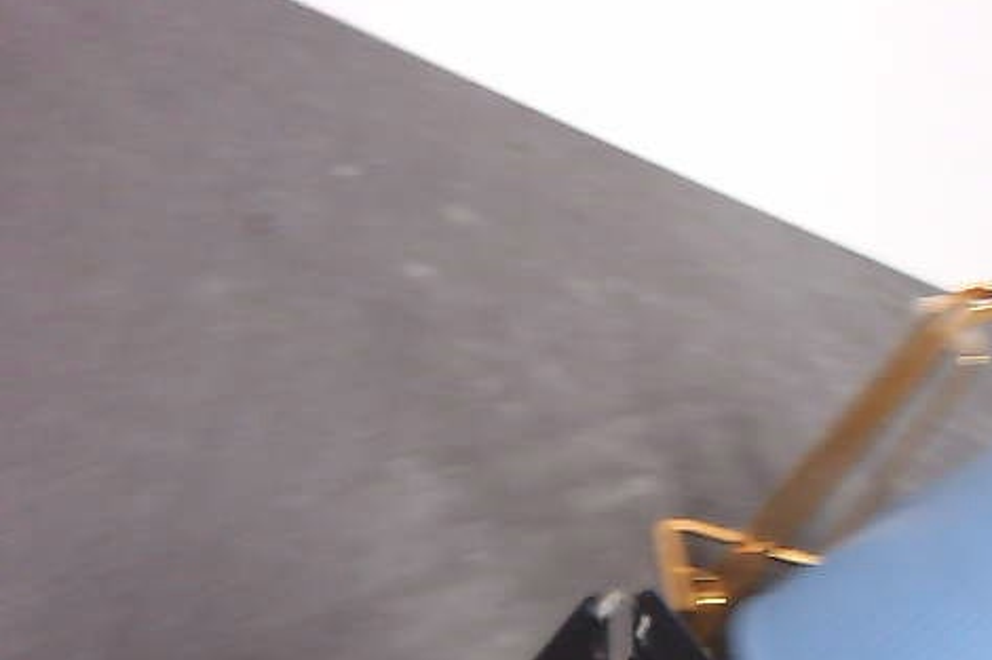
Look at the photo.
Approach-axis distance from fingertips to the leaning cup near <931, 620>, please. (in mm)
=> 135 mm
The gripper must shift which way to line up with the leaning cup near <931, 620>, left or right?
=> Right
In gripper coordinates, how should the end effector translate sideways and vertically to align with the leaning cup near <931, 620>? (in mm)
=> Right by 90 mm; down by 90 mm
